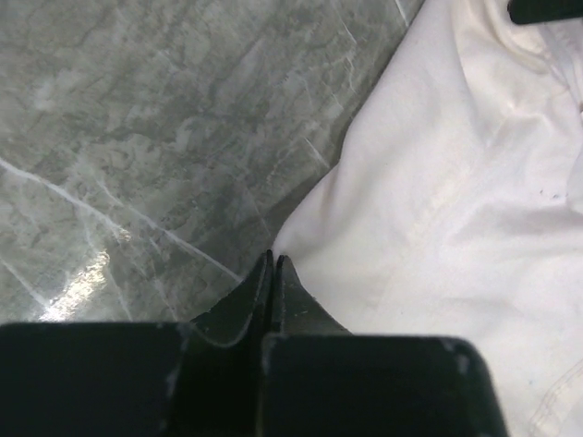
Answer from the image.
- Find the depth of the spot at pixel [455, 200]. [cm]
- Around 18.1 centimetres.
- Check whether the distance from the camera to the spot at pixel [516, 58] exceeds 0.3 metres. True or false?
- false
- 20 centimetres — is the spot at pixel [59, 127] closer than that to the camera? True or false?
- true
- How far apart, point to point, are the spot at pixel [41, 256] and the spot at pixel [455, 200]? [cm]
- Straight line: 18.2 centimetres.
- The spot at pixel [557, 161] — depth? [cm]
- About 19.6 centimetres.
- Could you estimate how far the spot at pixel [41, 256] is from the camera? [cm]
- 13.0 centimetres from the camera.
